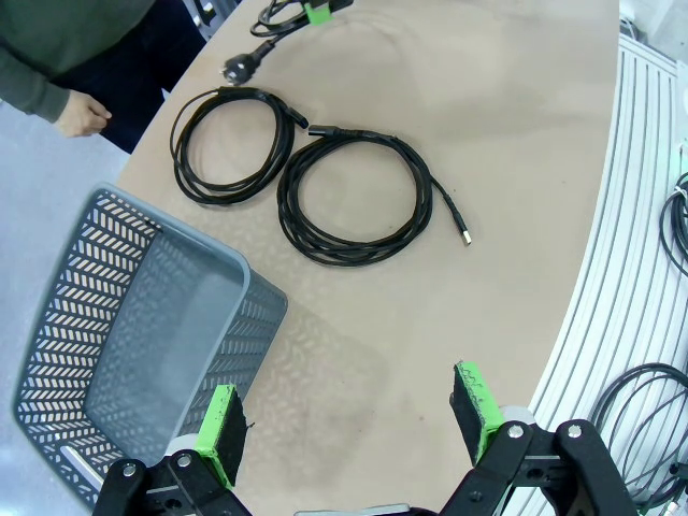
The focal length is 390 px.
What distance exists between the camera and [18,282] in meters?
1.37

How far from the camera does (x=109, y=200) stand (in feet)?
1.22

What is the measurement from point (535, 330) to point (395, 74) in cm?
35.2

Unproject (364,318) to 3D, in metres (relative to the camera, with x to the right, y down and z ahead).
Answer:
(0.028, 0.053, 0.390)

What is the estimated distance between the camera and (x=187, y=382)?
1.379ft

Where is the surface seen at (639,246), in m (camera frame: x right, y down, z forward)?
(0.412, -0.027, 0.421)

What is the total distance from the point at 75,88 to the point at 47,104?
84 millimetres

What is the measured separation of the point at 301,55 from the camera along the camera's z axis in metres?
0.48

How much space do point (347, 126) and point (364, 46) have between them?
0.450 ft

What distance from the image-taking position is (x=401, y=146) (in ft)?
1.37

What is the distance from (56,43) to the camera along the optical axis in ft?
1.44

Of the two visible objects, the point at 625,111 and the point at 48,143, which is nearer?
the point at 625,111

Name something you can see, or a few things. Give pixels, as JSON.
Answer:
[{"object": "grey mesh basket", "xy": [141, 356]}]

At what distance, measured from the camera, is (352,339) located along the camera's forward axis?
1.269 ft

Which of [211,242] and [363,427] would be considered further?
[363,427]

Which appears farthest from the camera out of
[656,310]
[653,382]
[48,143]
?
[48,143]

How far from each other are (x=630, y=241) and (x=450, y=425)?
354 mm

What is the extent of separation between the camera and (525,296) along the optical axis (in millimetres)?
379
